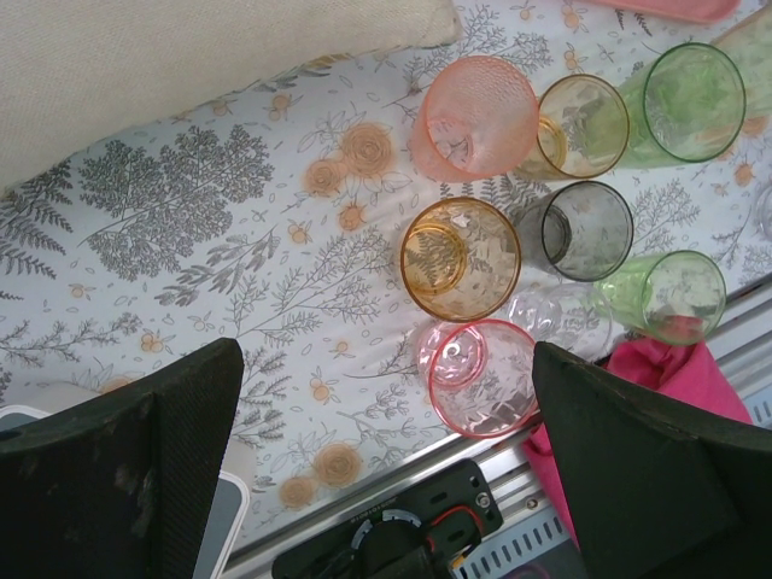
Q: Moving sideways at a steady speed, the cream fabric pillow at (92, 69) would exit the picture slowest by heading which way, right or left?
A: right
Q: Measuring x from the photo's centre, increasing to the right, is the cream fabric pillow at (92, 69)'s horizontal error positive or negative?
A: negative
